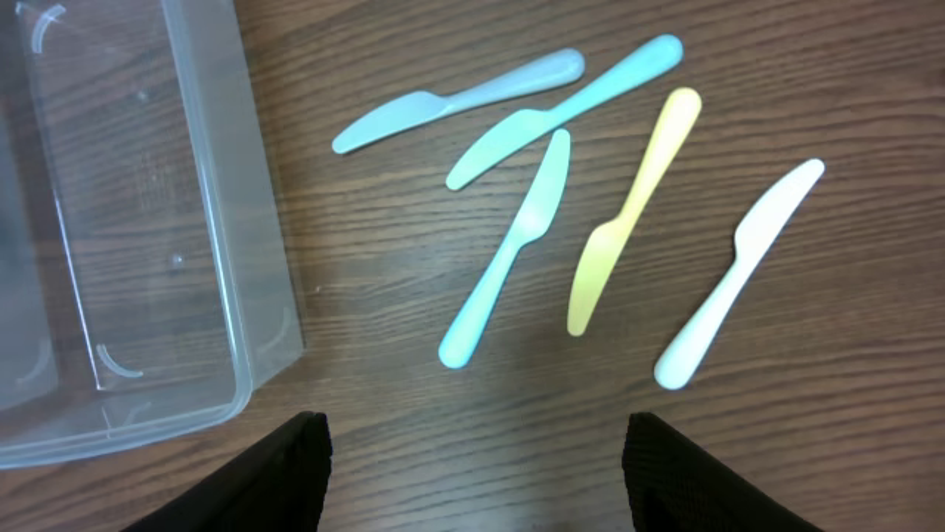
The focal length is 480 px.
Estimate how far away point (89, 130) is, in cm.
34.4
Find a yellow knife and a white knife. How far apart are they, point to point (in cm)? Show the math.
Yellow knife: pixel (684, 102), depth ≈ 30.4 cm
White knife: pixel (762, 223), depth ≈ 30.4 cm
Gap in the image plane ≈ 9.2 cm
Depth gap = 30.4 - 30.4 = 0.0 cm
Total distance = sqrt(gap in the image plane^2 + depth gap^2) = sqrt(9.2^2 + 0.0^2) = 9.2 cm
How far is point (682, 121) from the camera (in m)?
0.305
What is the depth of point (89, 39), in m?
0.342
